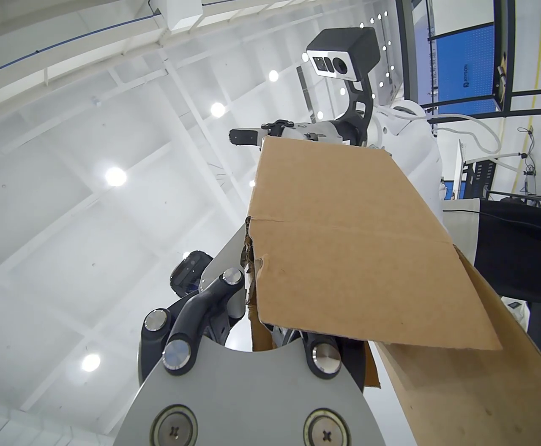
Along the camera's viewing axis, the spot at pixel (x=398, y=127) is 0.28 m out.
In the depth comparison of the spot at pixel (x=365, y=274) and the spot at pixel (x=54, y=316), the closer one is the spot at pixel (x=365, y=274).
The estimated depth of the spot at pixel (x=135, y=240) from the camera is 3.59 m.
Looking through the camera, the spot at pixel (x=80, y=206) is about 3.11 m away.
